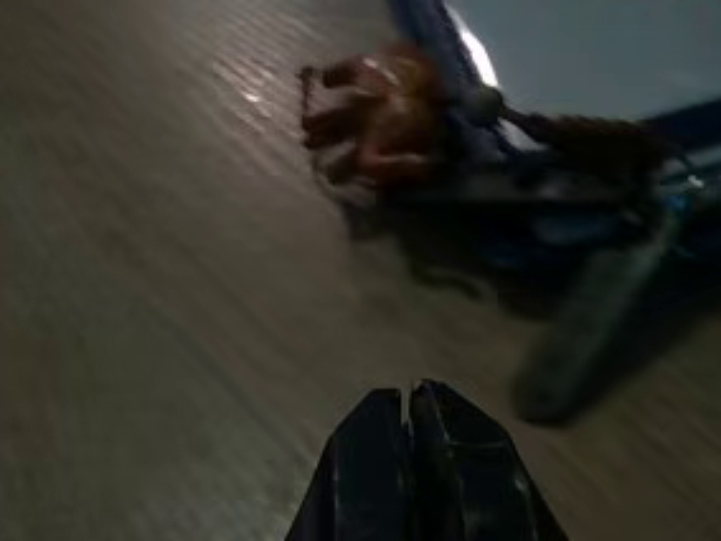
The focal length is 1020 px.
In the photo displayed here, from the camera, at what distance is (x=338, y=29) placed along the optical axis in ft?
0.818

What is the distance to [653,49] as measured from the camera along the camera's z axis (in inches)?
8.10

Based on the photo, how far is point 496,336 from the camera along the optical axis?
167 millimetres

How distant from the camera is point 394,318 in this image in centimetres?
17.4

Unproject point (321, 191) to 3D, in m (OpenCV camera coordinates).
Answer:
(-0.008, -0.016, 0.204)

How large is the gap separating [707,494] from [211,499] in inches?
2.81

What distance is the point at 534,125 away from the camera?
0.565 ft

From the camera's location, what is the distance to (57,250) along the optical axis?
20.5 centimetres

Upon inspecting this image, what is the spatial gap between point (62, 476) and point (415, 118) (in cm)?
8.5

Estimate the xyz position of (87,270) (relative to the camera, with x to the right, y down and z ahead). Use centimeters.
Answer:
(-5.4, 0.0, 19.8)

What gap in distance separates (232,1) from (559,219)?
13.8 centimetres

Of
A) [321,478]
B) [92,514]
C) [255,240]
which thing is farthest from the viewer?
[255,240]

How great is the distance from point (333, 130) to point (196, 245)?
0.035m

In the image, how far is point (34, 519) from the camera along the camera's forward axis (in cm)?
15.6

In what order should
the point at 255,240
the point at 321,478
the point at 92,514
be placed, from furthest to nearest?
the point at 255,240 > the point at 92,514 > the point at 321,478

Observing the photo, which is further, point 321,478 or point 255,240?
point 255,240

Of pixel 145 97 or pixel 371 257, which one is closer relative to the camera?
pixel 371 257

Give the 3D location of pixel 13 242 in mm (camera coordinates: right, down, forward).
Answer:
(-73, -6, 210)

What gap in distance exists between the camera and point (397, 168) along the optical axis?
17.4 cm

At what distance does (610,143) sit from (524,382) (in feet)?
0.140

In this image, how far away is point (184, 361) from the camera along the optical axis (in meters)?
0.175

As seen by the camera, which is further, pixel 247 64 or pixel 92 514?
pixel 247 64

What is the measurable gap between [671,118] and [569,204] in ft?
0.111
